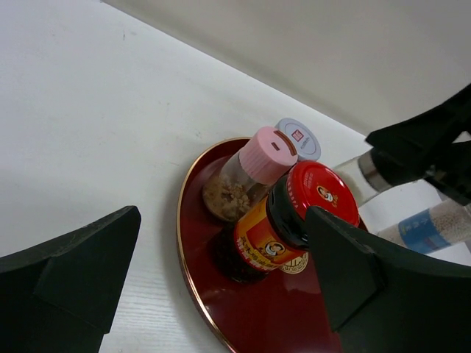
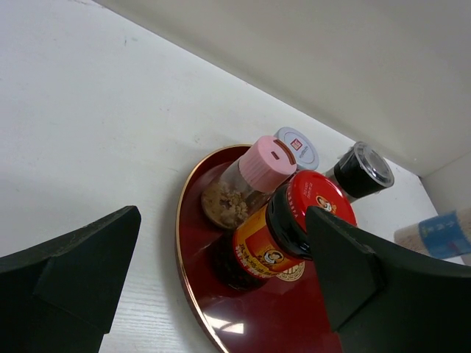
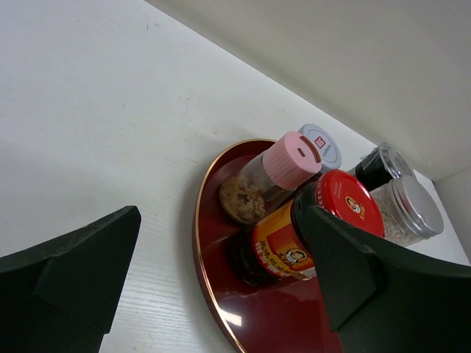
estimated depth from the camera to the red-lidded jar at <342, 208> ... 7.9 inches
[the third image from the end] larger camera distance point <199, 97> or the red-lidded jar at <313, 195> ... point <199, 97>
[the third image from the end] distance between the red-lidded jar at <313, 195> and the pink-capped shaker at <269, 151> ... 2.6 inches
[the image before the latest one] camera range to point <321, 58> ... 21.2 inches
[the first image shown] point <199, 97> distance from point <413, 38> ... 16.0 inches
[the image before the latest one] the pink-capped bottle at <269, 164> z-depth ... 10.1 inches
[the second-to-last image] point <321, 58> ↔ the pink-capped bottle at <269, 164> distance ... 15.0 inches
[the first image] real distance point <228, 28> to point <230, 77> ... 3.3 inches
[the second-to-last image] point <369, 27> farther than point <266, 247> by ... 10.1 inches
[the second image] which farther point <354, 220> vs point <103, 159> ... point <103, 159>
